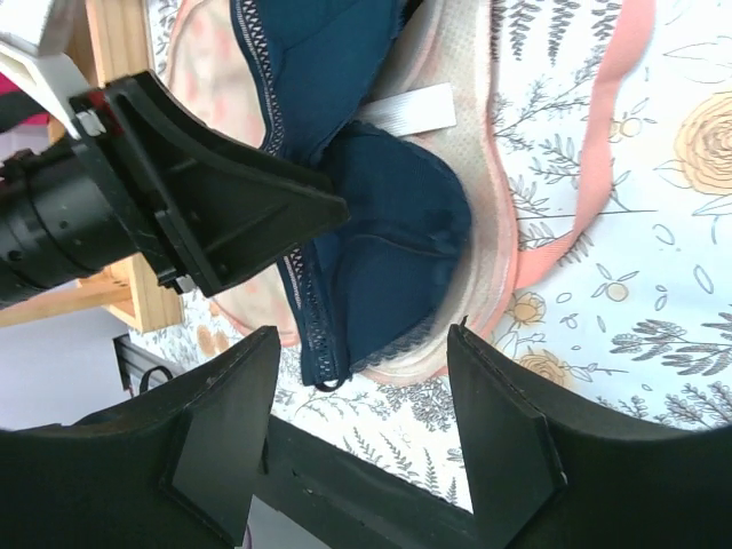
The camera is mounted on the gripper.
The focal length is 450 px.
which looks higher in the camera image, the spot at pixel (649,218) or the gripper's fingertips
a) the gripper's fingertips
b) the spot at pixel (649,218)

b) the spot at pixel (649,218)

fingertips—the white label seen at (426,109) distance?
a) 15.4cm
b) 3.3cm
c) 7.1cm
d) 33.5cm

a) 15.4cm

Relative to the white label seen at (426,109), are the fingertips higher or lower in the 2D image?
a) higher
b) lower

b) lower

